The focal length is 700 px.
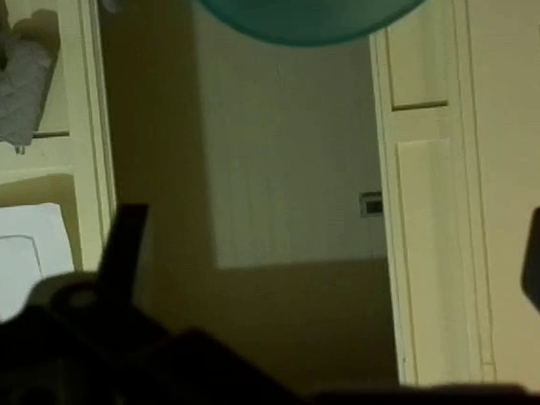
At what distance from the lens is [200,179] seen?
2.666 metres

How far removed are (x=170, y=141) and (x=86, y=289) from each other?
2582 mm

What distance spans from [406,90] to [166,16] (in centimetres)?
112.6

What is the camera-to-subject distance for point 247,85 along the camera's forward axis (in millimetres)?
2635

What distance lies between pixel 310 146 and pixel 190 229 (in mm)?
559

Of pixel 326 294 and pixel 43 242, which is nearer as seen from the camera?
pixel 43 242

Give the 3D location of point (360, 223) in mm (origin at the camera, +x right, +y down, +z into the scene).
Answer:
(328, 74, 2630)

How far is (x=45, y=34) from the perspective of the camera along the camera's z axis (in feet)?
6.533

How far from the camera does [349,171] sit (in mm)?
2627

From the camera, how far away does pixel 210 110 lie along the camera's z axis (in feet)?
8.695

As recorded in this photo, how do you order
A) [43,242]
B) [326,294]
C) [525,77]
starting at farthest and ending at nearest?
[326,294]
[43,242]
[525,77]

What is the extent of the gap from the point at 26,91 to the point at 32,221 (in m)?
0.386

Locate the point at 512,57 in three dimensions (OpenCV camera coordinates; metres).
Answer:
(0.628, -0.379, 1.864)

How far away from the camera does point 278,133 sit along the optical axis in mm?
2637

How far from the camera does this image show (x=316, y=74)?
2.617 metres

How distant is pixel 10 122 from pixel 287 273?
1.177m

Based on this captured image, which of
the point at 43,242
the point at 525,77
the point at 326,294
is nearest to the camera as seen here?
the point at 525,77

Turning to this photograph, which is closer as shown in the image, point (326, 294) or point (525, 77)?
point (525, 77)

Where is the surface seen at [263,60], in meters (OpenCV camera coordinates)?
(-0.027, -0.539, 2.625)

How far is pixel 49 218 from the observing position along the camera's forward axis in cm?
203.3

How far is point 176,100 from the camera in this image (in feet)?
8.697

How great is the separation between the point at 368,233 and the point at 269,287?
0.419 meters
